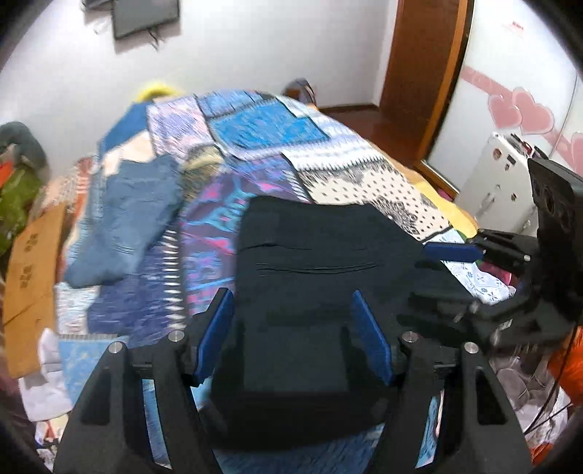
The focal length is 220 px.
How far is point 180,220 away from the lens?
0.270 meters

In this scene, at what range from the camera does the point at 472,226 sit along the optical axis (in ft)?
1.160

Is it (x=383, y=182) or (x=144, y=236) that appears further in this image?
(x=383, y=182)

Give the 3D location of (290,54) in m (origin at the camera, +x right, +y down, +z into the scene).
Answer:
(-0.016, -1.346, 1.265)

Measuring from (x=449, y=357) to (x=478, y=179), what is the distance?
109.6 cm

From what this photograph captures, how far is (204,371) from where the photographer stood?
63 millimetres

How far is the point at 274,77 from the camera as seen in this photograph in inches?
54.02

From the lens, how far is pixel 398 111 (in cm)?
179.8

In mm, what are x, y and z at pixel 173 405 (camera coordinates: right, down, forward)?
(-32, 46, 41)

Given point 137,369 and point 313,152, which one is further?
point 313,152

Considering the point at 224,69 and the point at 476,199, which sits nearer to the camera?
the point at 476,199

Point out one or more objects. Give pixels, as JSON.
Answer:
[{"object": "black pants", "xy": [321, 263]}]

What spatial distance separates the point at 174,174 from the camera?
1.331 feet

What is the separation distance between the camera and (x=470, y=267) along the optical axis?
0.918 ft

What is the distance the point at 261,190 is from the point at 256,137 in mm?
198

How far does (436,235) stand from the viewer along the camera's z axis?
1.028ft

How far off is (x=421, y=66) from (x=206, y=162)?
2084mm

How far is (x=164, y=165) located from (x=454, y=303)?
53.9 cm
